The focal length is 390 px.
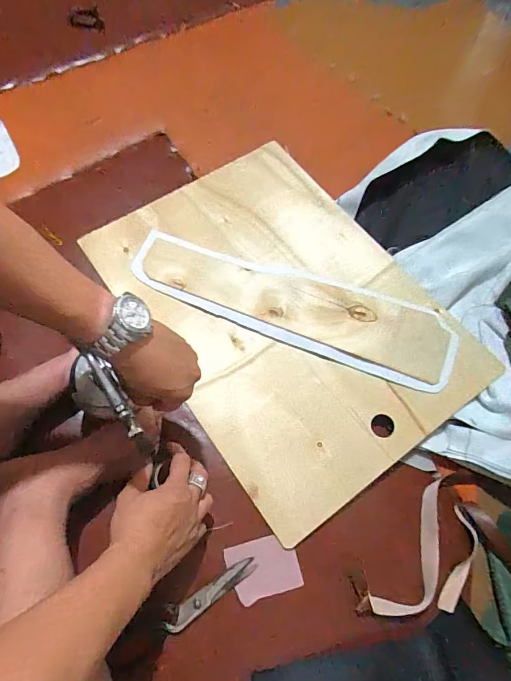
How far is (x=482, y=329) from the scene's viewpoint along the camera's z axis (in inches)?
24.37

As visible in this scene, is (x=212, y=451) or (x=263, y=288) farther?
(x=263, y=288)

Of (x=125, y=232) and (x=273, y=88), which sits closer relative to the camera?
(x=125, y=232)

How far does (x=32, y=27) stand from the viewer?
0.86 metres

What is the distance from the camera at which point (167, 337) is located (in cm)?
40.6

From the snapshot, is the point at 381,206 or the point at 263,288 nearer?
the point at 263,288

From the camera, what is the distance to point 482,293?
637mm

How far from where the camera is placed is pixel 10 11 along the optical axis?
33.72 inches

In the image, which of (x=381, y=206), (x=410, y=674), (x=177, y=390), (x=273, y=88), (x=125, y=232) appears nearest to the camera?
(x=177, y=390)

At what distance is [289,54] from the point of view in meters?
0.84

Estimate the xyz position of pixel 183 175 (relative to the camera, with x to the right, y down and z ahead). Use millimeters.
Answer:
(-137, -312, 735)

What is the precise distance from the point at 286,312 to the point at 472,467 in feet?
1.15

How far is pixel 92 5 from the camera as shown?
70.9cm

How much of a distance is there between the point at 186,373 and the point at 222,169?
46.9 centimetres

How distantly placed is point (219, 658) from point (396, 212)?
2.490 ft

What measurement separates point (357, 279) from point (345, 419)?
234 mm

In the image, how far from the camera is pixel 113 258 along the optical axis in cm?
65.0

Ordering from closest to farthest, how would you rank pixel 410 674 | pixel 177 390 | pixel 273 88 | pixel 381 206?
pixel 177 390
pixel 410 674
pixel 381 206
pixel 273 88

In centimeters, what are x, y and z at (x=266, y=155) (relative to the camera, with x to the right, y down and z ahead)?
(2.0, -34.8, 73.2)

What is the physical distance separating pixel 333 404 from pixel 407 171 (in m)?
0.45

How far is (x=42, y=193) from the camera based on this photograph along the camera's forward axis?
725 mm

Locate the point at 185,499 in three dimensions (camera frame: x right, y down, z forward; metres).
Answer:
(-0.078, 0.178, 0.429)

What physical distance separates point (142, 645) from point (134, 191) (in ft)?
2.35
